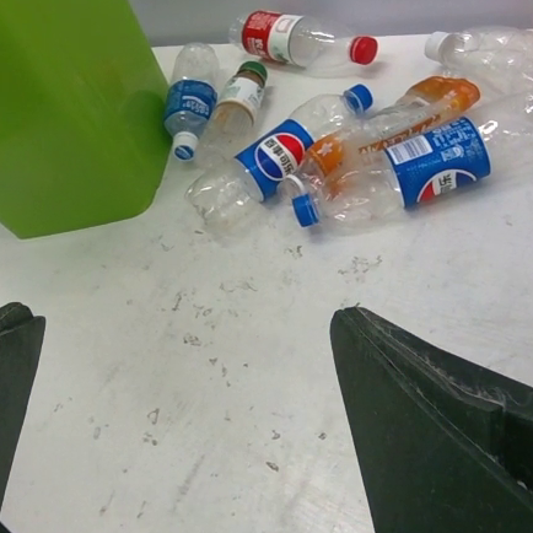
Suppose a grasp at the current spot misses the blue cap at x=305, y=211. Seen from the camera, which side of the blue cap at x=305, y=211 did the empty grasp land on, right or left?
left

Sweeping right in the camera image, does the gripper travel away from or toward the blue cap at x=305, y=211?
toward

